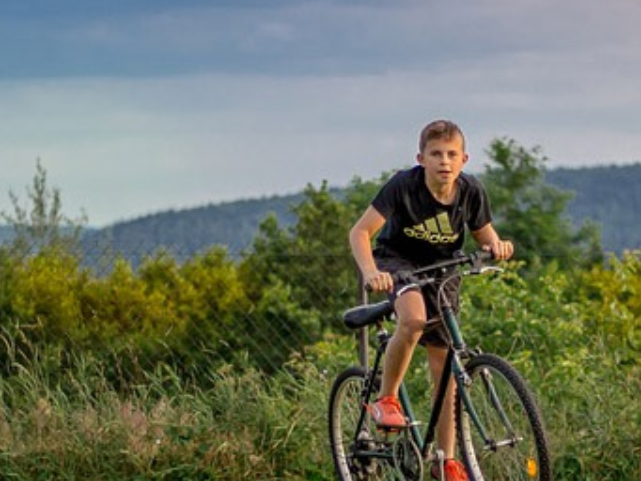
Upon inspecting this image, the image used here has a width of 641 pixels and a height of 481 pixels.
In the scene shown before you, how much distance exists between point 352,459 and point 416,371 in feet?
9.95

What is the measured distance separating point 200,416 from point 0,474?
1233 mm

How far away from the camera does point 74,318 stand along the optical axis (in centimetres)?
1976

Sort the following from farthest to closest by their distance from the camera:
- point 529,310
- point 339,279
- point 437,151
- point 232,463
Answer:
point 339,279 → point 529,310 → point 232,463 → point 437,151

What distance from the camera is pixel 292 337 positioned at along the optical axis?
1687 centimetres

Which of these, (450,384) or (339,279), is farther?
(339,279)

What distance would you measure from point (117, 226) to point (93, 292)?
49475 mm

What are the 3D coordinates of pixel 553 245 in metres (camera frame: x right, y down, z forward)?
(8.08, 0.16, 62.84)

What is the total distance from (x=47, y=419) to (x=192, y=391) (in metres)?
1.62

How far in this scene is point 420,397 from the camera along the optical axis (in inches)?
446

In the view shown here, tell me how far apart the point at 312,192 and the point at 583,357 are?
39.8 m

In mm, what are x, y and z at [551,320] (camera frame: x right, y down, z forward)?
(2043, 706, 16019)

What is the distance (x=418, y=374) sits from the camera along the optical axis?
1147 cm

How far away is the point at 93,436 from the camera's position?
1077 cm

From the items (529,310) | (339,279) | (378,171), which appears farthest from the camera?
(378,171)

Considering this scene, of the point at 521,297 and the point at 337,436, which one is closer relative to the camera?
the point at 337,436

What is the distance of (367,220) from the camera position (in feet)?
26.6

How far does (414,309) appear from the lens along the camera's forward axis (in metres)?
7.91

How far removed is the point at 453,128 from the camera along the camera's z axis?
806cm

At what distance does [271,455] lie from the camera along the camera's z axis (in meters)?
10.5

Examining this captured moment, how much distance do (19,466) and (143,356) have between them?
541 cm

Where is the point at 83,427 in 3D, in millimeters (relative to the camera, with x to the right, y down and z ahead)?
(-1403, 1109, 10833)
